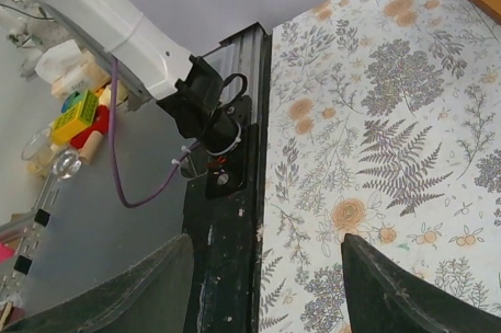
(1) Tell me how far the end effector's fingertips are from the patterned cloth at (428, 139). Answer in millimetres. Reply in plain English.
Solution: I'd put it at 391 millimetres.
